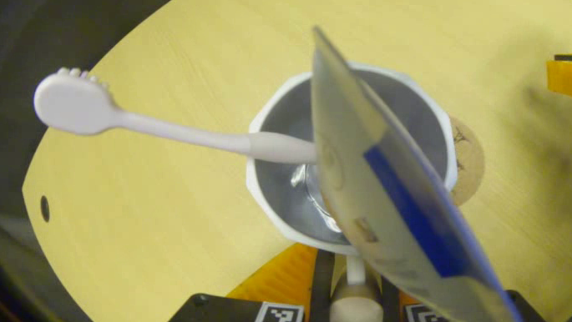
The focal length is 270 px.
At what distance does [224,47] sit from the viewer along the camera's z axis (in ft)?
1.022

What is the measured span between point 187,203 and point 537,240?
336mm

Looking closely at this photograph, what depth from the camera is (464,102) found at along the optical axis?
202 mm

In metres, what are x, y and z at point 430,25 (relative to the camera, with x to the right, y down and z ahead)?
(0.156, -0.173, 0.231)

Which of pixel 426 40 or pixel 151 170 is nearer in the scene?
pixel 426 40

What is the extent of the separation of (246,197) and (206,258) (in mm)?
82

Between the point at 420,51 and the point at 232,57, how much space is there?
22.0cm

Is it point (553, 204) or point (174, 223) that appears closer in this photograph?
point (553, 204)

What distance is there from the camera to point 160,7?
408 mm

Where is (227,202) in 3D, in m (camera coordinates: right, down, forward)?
(-0.055, 0.044, 0.242)

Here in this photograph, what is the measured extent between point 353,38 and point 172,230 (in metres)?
0.302

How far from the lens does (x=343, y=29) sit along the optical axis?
0.854ft

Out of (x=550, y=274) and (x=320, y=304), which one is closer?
(x=320, y=304)

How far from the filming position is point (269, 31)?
0.971ft

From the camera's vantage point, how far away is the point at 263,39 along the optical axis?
0.295 metres

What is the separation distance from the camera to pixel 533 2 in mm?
187

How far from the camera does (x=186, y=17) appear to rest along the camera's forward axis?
358mm

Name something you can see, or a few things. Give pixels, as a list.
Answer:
- white toothbrush [81,106]
- white cup [272,119]
- toothpaste tube [397,210]
- round cork coaster [468,160]
